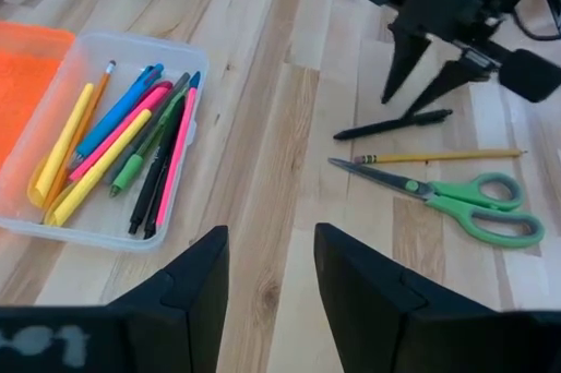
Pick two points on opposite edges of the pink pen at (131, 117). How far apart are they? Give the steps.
Physical size ≈ 13.3 cm
Endpoints: (70, 179), (167, 82)
Apparent size = √((167 − 70)² + (179 − 82)²) = 137 px
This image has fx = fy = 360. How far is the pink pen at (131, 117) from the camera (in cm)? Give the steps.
Distance = focal length × physical size ÷ apparent size = 360 × 13.3 ÷ 137 = 34.9 cm
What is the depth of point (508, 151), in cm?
36.5
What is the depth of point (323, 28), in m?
0.452
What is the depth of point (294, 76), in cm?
40.1
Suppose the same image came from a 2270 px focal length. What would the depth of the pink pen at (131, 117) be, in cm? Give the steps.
Distance = focal length × physical size ÷ apparent size = 2270 × 13.3 ÷ 137 = 220.4 cm
